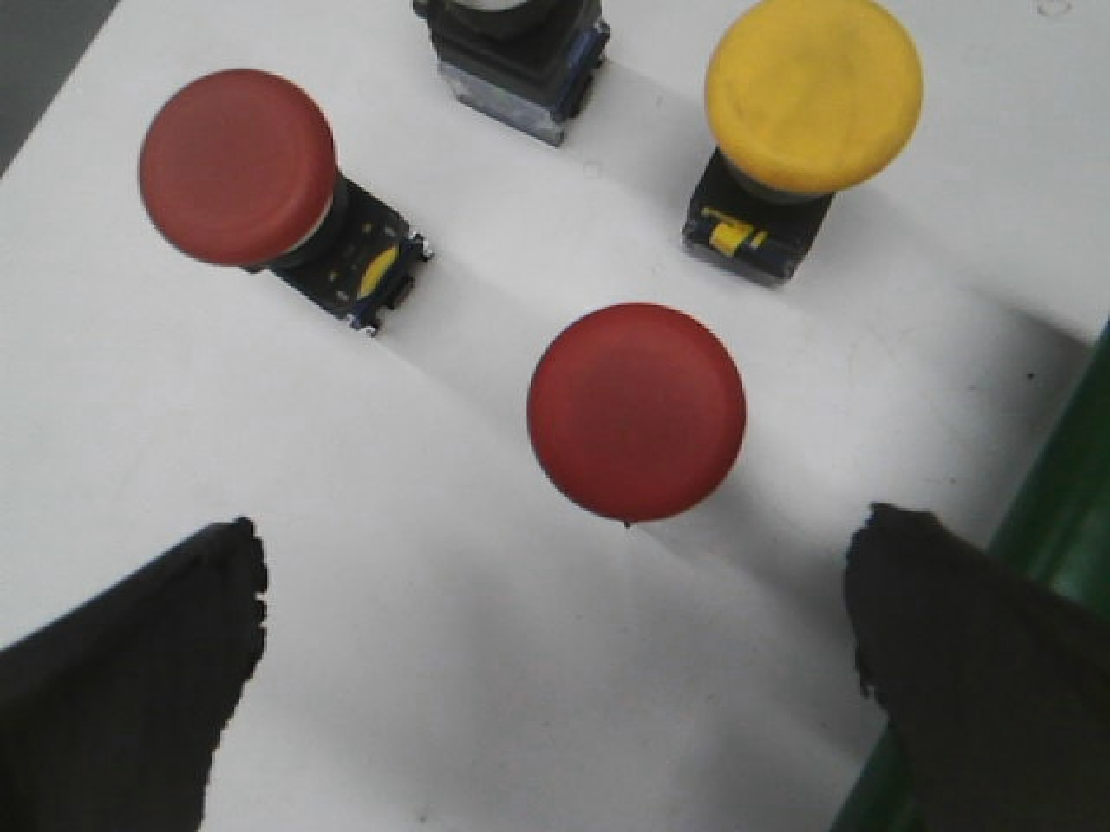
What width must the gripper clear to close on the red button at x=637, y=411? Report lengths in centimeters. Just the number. 3.8
